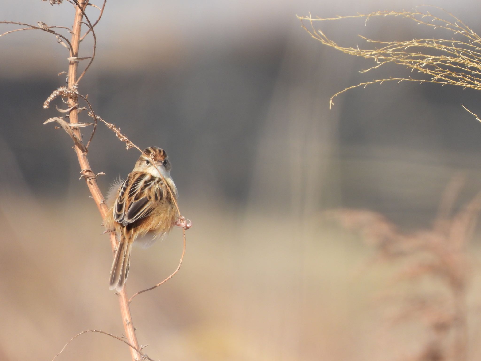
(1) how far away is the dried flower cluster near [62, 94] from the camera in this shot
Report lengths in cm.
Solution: 34.0 centimeters
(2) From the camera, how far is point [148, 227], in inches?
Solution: 18.6 inches
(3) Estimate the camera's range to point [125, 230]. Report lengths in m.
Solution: 0.445 meters
